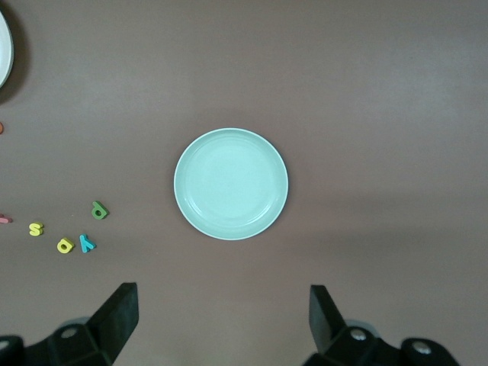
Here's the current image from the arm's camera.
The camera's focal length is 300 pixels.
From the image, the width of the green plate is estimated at 19.9 centimeters.
